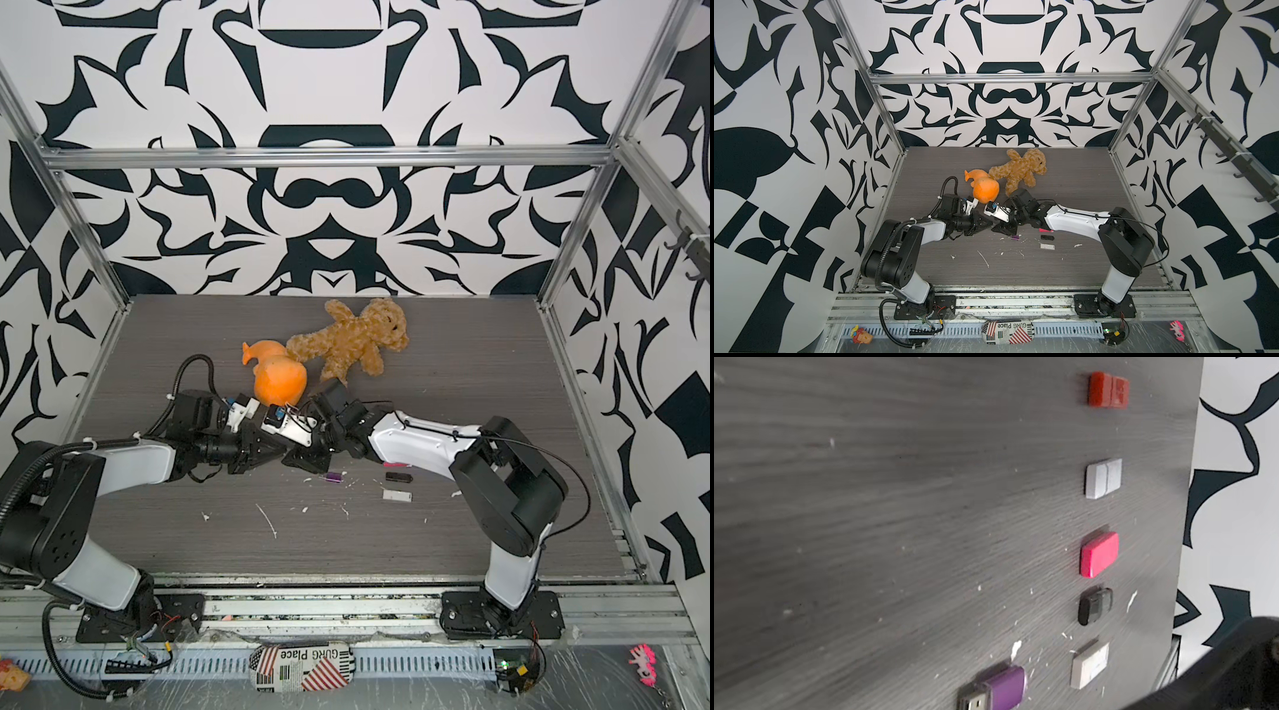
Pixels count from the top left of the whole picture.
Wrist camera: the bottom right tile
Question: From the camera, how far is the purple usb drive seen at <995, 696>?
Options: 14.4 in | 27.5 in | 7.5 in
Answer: 7.5 in

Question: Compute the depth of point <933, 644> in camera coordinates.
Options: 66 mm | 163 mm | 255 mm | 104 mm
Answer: 163 mm

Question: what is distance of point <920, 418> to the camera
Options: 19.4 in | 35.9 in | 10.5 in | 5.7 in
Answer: 5.7 in

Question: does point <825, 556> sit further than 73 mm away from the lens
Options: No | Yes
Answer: Yes

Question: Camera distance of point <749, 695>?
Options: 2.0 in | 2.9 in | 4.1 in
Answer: 4.1 in

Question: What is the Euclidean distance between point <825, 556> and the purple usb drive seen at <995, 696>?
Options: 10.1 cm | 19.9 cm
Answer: 10.1 cm

